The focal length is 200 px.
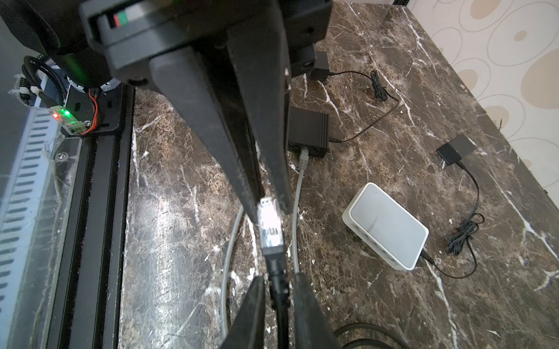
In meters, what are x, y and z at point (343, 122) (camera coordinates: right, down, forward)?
(0.117, -0.086, 0.362)

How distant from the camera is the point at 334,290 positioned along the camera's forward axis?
0.248 metres

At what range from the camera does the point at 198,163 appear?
287mm

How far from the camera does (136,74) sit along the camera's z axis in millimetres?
83

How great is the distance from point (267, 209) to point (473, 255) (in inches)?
14.60

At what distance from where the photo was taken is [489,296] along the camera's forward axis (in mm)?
275

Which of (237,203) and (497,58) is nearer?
(237,203)

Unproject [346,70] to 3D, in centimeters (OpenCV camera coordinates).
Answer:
(14.4, -20.7, 42.3)

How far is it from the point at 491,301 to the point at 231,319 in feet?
1.163

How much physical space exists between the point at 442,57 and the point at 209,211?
65.3cm

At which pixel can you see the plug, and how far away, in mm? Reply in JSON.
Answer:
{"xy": [269, 224], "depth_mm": 94}

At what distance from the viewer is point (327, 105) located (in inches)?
14.69

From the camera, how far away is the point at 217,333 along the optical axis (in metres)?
0.213

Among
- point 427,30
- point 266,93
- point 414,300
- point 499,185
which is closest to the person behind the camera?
point 266,93

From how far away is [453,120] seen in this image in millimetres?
412

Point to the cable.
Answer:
[277,268]

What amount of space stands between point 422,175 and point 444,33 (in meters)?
0.455

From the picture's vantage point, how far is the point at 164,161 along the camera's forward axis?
281mm

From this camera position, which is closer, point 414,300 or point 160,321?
point 160,321
